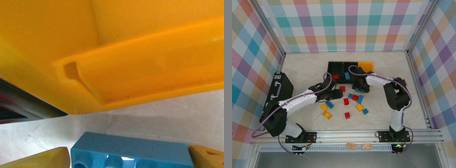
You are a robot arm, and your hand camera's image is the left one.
For this image, determine the depth of the upturned oblong blue lego at column 129, row 161. I need it in centimetres. Leave out the unit.
8.1
Which way is the yellow-orange bin at column 131, row 51 from the hand, and how far along each of the hand's axes (centimetres)?
right: 0.0, up: 6.5, back: 2.8
